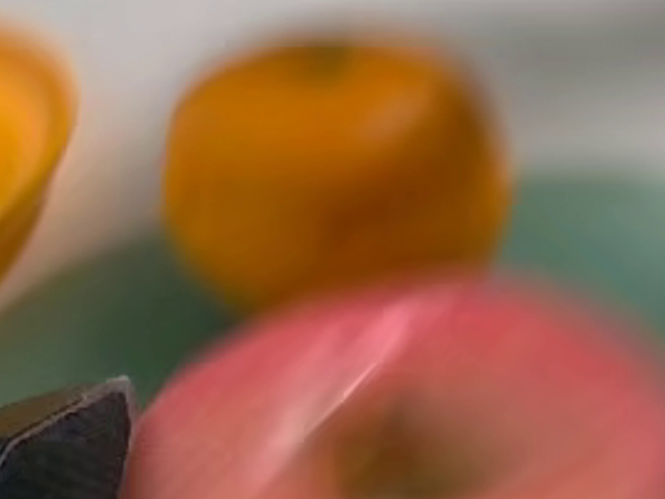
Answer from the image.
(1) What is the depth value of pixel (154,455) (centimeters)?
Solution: Around 10.0 cm.
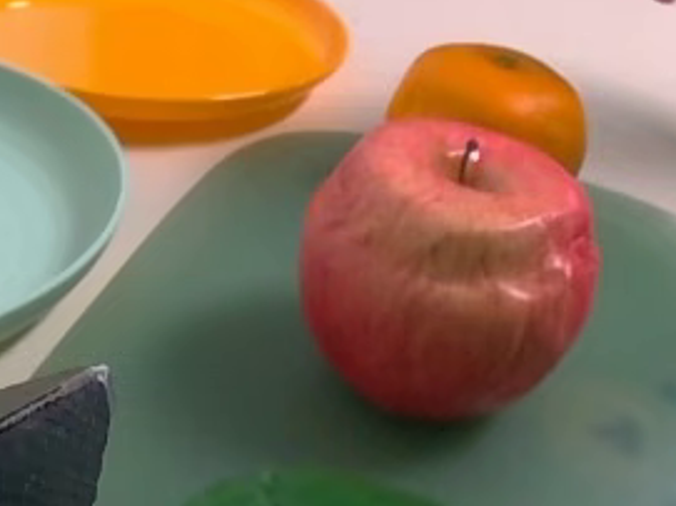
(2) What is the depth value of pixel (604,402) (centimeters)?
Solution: Around 27.9 cm.
